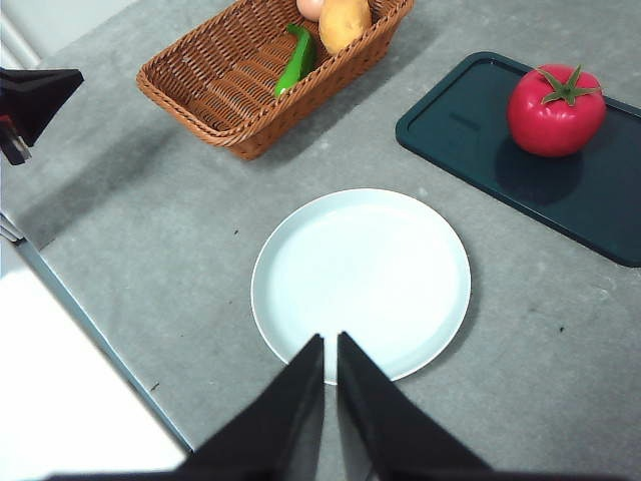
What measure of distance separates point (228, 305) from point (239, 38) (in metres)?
0.353

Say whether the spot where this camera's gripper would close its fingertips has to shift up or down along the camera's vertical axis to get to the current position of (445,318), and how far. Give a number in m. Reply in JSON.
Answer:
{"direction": "down", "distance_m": 0.033}

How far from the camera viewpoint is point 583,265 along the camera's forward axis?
37.3 centimetres

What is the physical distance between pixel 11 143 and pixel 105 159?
124 mm

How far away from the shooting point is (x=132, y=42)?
67.5 cm

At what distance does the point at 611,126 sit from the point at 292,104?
1.019 ft

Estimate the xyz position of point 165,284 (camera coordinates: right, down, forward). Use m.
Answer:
(-0.156, 0.043, 0.434)

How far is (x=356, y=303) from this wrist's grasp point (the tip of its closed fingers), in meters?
0.264

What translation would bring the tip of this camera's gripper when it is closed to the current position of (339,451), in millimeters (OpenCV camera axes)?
(7, 125, 206)

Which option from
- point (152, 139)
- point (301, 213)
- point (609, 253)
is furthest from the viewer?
point (152, 139)

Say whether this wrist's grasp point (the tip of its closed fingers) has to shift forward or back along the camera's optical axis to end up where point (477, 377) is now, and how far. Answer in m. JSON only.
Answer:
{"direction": "forward", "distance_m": 0.217}

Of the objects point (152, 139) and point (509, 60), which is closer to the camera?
point (509, 60)

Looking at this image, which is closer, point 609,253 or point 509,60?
point 609,253

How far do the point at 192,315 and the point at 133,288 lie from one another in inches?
2.89

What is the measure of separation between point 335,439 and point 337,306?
0.104 meters

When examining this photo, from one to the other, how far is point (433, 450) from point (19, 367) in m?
0.459

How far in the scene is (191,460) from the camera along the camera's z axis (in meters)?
0.069

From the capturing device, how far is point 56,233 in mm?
493

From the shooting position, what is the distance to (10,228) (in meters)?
0.511

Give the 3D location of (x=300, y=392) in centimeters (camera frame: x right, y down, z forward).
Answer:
(-0.5, 3.0, 8.9)

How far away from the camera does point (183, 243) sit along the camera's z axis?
1.498ft

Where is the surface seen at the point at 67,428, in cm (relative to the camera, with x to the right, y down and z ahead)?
(-21.5, 15.6, 37.3)

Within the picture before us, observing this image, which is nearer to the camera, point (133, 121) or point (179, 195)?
point (179, 195)

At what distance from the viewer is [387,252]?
1.332 ft

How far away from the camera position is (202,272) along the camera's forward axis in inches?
17.07

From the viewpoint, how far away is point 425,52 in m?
0.548

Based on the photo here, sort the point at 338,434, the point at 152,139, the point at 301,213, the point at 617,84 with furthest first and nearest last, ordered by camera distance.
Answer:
the point at 152,139
the point at 617,84
the point at 301,213
the point at 338,434
